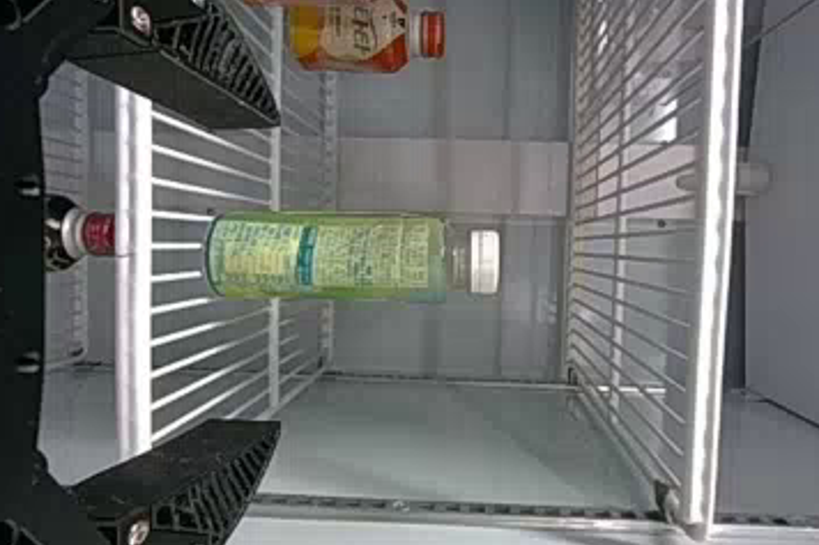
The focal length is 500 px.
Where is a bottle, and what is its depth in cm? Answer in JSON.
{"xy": [355, 37], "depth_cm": 40.9}
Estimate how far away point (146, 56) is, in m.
0.13
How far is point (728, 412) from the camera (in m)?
0.47
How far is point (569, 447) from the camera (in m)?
0.39
